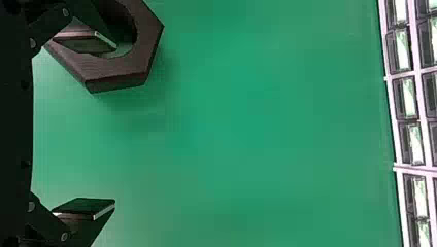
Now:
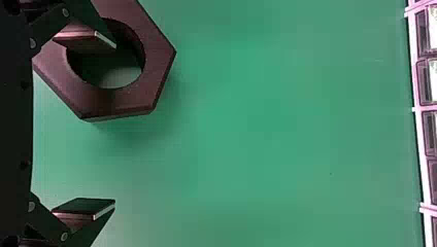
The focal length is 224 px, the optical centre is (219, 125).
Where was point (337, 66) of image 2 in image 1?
[313, 41]
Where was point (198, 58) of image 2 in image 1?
[185, 37]
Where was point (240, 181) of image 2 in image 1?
[230, 148]
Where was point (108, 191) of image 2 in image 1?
[111, 161]
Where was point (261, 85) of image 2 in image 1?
[244, 61]
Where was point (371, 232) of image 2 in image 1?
[350, 189]
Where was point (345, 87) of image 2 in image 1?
[322, 60]
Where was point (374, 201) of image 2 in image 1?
[352, 162]
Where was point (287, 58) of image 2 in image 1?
[266, 35]
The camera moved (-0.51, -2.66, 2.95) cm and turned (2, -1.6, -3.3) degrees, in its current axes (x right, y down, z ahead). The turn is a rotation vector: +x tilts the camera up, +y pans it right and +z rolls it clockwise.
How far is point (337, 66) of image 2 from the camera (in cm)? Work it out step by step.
Match in image 1: (313, 41)
Lens distortion: small
Without the rotation = (313, 41) rotated by (-2, 1.6, 3.3) degrees = (324, 55)
Parallax in x = 324 - 337 = -13 px
Pixels from centre = 324 - 219 = 105 px
Depth = (focal length * move right - pixels from centre * move ahead) / parallax = (224 * (-0.51) - 105 * 2.95) / (-13) = (-114.24 - 309.75) / (-13) = -423.99 / (-13) = 32.6 cm
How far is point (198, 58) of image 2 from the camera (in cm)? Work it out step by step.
Match in image 1: (185, 37)
Lens distortion: small
Without the rotation = (185, 37) rotated by (-2, 1.6, 3.3) degrees = (197, 45)
Parallax in y = 45 - 58 = -13 px
Pixels from centre = 45 - 125 = -80 px
Depth = (focal length * move down - pixels from centre * move ahead) / parallax = (224 * (-2.66) - (-80) * 2.95) / (-13) = (-595.84 - (-236)) / (-13) = -359.84 / (-13) = 27.7 cm
